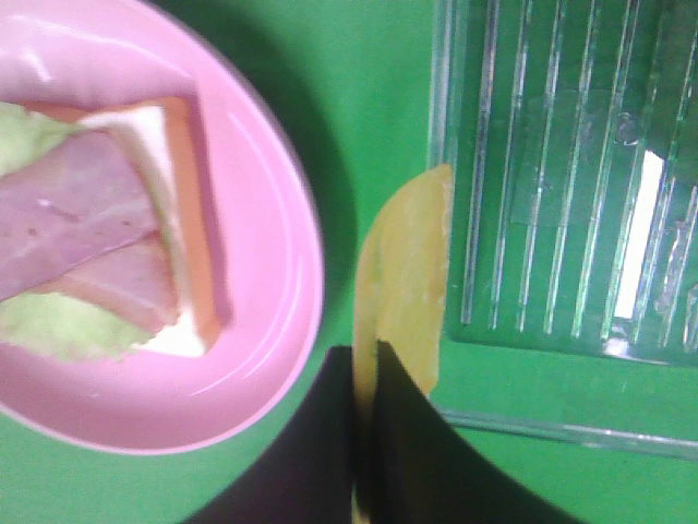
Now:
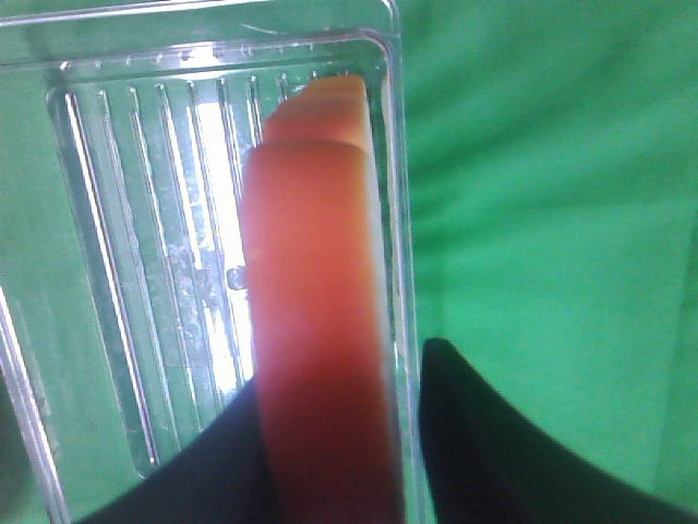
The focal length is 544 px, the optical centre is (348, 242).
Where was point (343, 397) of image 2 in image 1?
moved
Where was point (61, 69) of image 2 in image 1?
out of view
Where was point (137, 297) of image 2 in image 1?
[503, 138]
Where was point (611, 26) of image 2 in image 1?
out of view
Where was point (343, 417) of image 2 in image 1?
moved
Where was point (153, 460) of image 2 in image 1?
[463, 320]
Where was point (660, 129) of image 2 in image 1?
out of view
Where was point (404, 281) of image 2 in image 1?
out of view
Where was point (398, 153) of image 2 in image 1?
out of view
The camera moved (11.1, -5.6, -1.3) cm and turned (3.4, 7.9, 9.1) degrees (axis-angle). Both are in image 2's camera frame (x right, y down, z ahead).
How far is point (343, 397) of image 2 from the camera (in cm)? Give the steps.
Match in image 1: it moved, so can't triangulate
Estimated depth ~ 7.3 cm
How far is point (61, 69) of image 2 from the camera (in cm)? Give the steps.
Match in image 1: out of view, so can't triangulate
Estimated depth ~ 20.2 cm
